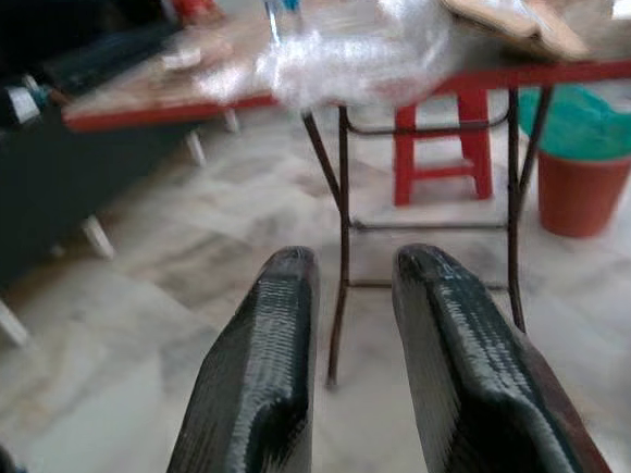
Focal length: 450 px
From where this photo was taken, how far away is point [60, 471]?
920 millimetres
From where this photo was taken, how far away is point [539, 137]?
827 millimetres
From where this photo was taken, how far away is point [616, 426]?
878 millimetres
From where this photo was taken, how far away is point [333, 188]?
1018 millimetres
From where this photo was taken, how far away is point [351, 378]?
1015 millimetres
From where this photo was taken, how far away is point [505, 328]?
62 millimetres
